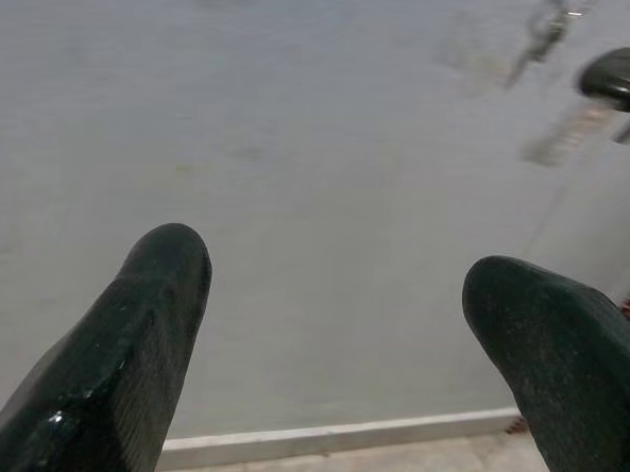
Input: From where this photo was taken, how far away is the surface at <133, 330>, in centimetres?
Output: The surface at <133, 330> sits about 6.3 cm away.
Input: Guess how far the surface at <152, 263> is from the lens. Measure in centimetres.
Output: That's 8.2 cm.
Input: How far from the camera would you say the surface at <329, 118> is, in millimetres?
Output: 473 mm or so.
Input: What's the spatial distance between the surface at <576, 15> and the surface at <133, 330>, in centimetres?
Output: About 57.1 cm apart.
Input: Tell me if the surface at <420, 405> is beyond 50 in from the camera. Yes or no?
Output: no
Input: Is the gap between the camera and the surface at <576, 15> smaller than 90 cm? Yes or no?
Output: yes
